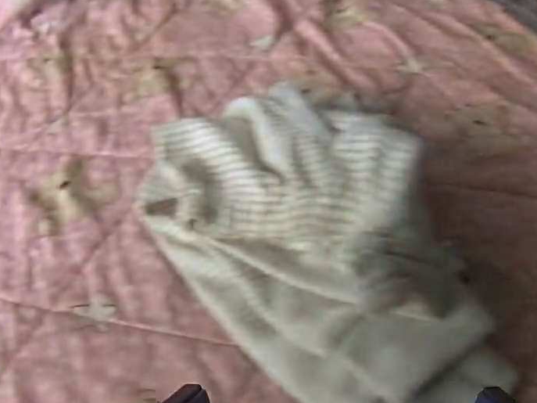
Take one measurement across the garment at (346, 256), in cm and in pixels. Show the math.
True size ≈ 10.8 cm
Endpoints: (241, 349), (419, 193)
Size in the image = √((419 − 241)² + (349 − 193)²) = 237 px
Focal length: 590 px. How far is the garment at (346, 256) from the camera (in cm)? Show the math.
Distance from the camera = focal length × true size ÷ size in the image = 590 × 10.8 ÷ 237 = 26.9 cm
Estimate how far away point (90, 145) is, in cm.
36.7
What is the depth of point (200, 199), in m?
0.297
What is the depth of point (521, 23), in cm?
45.5
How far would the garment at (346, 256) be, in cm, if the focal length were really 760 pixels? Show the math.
Distance from the camera = focal length × true size ÷ size in the image = 760 × 10.8 ÷ 237 = 34.6 cm
